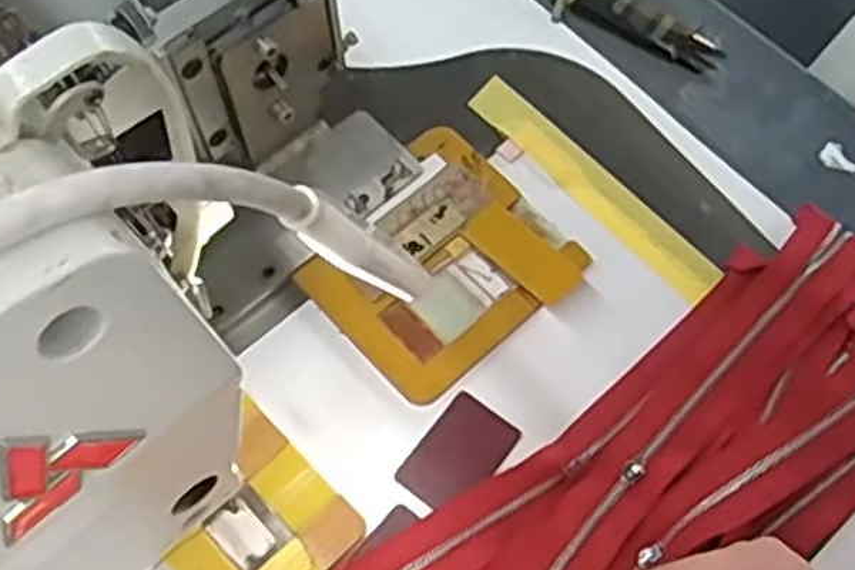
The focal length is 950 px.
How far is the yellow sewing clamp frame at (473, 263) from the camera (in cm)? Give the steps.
Edges: (520, 190), (366, 359)
Real size ~ 11.1 cm
Size in the image = sqrt((520 - 366)**2 + (359 - 190)**2) = 229 px
Depth = focal length * real size / size in the image = 950 * 11.1 / 229 = 46.0 cm
